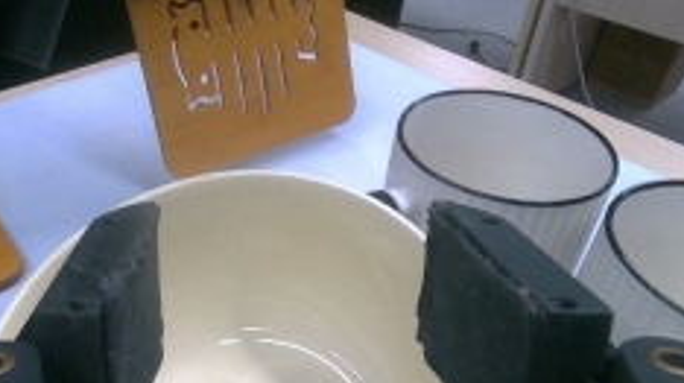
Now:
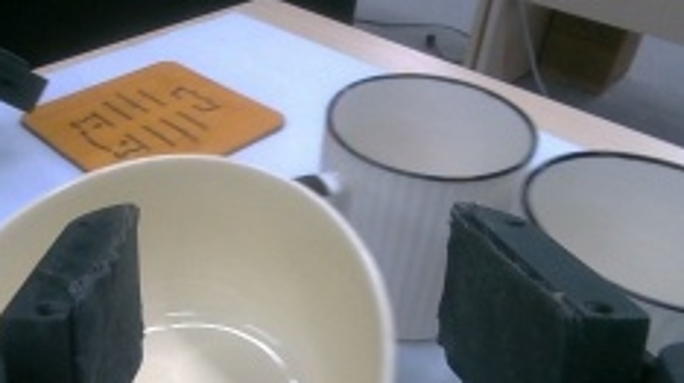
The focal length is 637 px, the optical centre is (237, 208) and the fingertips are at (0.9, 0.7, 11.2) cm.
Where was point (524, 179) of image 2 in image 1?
[607, 207]
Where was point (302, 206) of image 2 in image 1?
[371, 220]
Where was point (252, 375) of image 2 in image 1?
out of view
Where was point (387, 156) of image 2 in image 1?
[462, 176]
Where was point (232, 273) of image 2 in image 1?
[308, 292]
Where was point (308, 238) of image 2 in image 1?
[377, 254]
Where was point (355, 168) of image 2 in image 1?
[428, 187]
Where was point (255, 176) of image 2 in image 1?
[323, 190]
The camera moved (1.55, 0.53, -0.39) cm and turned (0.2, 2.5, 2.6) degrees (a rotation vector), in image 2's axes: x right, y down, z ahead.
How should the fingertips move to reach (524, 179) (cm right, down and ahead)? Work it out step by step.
Same point in image 1: (607, 207)
Lens distortion: small
With the camera's turn undone = (607, 207) rotated by (-0.2, -2.5, -2.6) degrees = (570, 193)
Shift in x = 570 − 524 = 46 px
Pixels from centre = 570 − 237 = 333 px
Depth = (focal length × move right − pixels from centre × move ahead) ÷ shift = (637 × 1.55 − 333 × (-0.39)) ÷ 46 = (987.35 − (-129.87)) ÷ 46 = 1117.22 ÷ 46 = 24.3 cm
Right of the camera = (x − centre x) × depth ÷ focal length = (524 − 237) × 24.3 ÷ 637 = 10.9 cm
Down from the camera = (y − centre y) × depth ÷ focal length = (179 − 208) × 24.3 ÷ 637 = -1.1 cm
From the fingertips = (right, down, depth) − fingertips = (10.9, -1.1, 24.3) − (0.9, 0.7, 11.2) = (10.0, -1.8, 13.1) cm
Between the fingers? no
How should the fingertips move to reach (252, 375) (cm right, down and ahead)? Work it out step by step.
Same point in image 1: out of view, so can't triangulate
Depth ≈ 19.9 cm
Right of the camera = (x − centre x) × depth ÷ focal length = (252 − 237) × 19.9 ÷ 637 = 0.5 cm
Down from the camera = (y − centre y) × depth ÷ focal length = (375 − 208) × 19.9 ÷ 637 = 5.2 cm
From the fingertips = (right, down, depth) − fingertips = (0.5, 5.2, 19.9) − (0.9, 0.7, 11.2) = (-0.4, 4.5, 8.7) cm
Between the fingers? no
